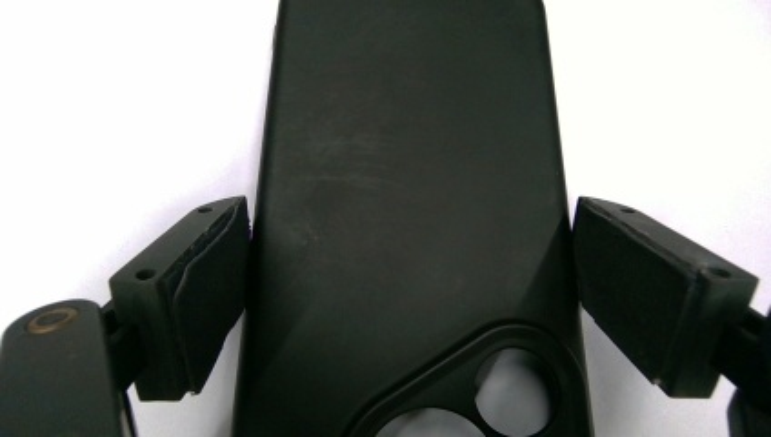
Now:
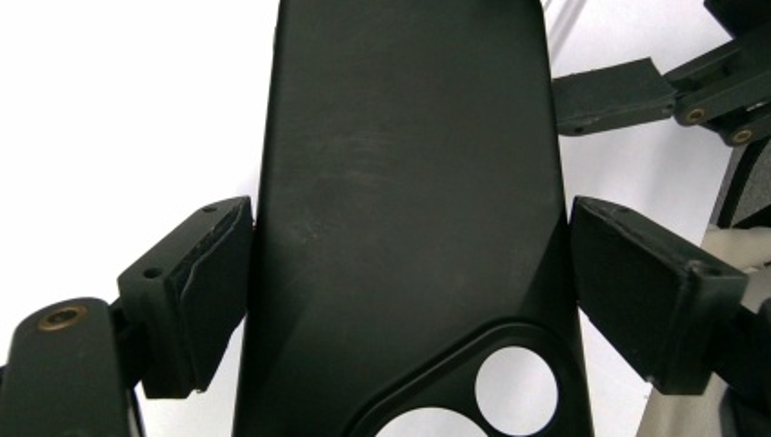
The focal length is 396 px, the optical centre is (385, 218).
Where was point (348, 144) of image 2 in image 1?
moved
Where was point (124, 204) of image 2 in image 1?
[14, 247]
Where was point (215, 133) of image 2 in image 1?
[221, 104]
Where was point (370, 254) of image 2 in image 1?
moved
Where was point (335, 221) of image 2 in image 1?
moved
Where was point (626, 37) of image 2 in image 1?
out of view
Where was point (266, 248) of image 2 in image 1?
on the gripper
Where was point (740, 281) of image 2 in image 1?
on the gripper
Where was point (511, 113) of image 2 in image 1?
moved
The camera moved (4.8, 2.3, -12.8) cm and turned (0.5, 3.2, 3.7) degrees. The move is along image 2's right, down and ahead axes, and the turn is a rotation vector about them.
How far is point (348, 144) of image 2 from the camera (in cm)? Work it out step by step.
In image 1: it moved, so can't triangulate
Depth by eye ≈ 9.2 cm
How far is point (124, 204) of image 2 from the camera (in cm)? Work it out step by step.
In image 1: (14, 247)
Lens distortion: small
Corrected for the turn = (14, 247) rotated by (-0.5, -3.2, -3.7) degrees = (-27, 278)
Disparity in x = -27 - 124 = -151 px
Pixels from centre = -27 - 385 = -412 px
Depth = (focal length × move right - pixels from centre × move ahead) / disparity = (396 × 4.8 - (-412) × (-12.8)) / (-151) = (1900.8 - 5273.6) / (-151) = -3372.8 / (-151) = 22.3 cm
